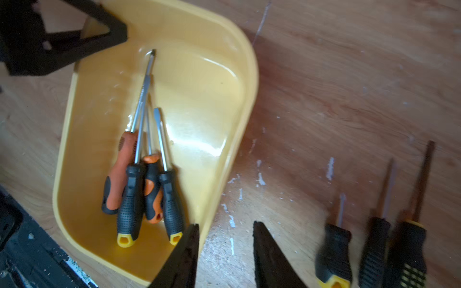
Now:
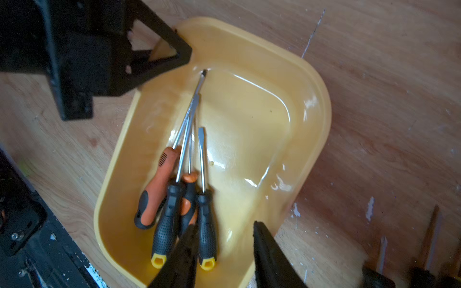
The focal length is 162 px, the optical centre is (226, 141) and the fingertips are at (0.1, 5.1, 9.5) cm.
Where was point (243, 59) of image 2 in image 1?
[182, 31]
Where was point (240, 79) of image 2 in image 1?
[189, 55]
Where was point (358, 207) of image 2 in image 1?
[319, 169]
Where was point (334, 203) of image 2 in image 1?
[296, 168]
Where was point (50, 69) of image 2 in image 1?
out of view
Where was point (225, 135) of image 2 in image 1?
[182, 113]
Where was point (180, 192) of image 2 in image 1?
[138, 172]
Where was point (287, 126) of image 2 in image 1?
[238, 95]
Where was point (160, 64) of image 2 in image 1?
[90, 41]
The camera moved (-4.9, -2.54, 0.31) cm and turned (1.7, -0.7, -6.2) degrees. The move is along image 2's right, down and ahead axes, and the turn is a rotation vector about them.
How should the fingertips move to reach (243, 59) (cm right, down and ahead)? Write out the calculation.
Match in image 1: (182, 31)
Lens distortion: small
With the camera's turn undone = (182, 31) rotated by (-1.7, 0.7, 6.2) degrees = (197, 34)
Disparity in x = 197 − 243 = -46 px
Pixels from centre = 197 − 226 = -29 px
Depth = (focal length × move right − pixels from centre × move ahead) / disparity = (162 × (-4.9) − (-29) × 0.31) / (-46) = (-793.8 − (-8.99)) / (-46) = -784.81 / (-46) = 17.1 cm
Right of the camera ≈ 1.8 cm
Down from the camera ≈ -8.1 cm
Offset = (right, down, depth) − fingertips = (1.8, -8.1, 17.1) − (0.1, 5.1, 9.5) = (1.7, -13.2, 7.6) cm
Between the fingers? no
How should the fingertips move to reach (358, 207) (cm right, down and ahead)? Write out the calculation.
Match in image 1: (319, 169)
Lens distortion: small
With the camera's turn undone = (319, 169) rotated by (-1.7, 0.7, 6.2) degrees = (318, 184)
Disparity in x = 318 − 358 = -40 px
Pixels from centre = 318 − 226 = 92 px
Depth = (focal length × move right − pixels from centre × move ahead) / disparity = (162 × (-4.9) − 92 × 0.31) / (-40) = (-793.8 − 28.52) / (-40) = -822.32 / (-40) = 20.6 cm
Right of the camera ≈ 16.9 cm
Down from the camera ≈ 8.0 cm
Offset = (right, down, depth) − fingertips = (16.9, 8.0, 20.6) − (0.1, 5.1, 9.5) = (16.8, 2.9, 11.1) cm
Between the fingers? no
